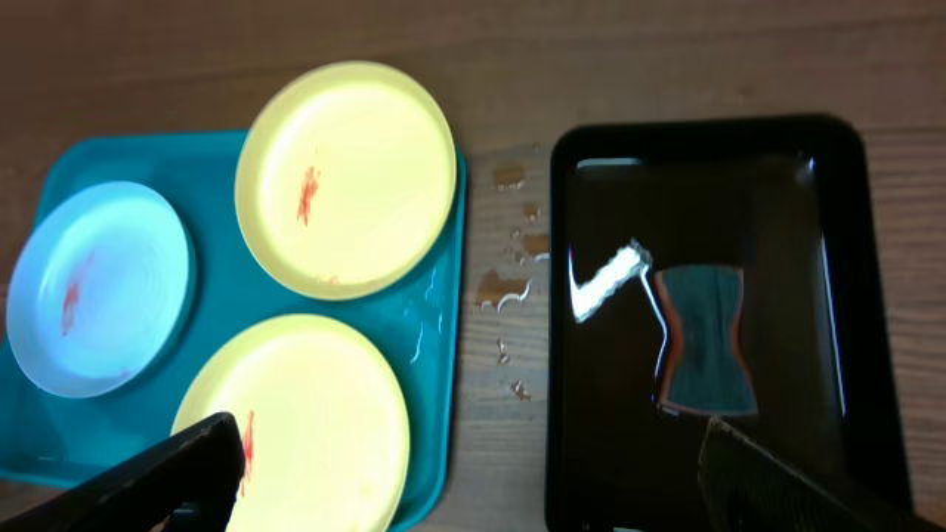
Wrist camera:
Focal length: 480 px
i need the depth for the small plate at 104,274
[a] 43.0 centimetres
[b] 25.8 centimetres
a
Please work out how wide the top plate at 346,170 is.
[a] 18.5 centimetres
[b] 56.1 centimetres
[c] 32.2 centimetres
a
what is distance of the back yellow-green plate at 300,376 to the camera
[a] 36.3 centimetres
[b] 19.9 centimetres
a
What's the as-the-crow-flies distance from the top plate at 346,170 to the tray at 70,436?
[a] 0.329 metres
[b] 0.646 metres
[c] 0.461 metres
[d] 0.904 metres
a
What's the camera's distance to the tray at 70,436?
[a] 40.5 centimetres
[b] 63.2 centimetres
a
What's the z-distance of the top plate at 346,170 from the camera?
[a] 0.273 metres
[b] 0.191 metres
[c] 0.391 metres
c
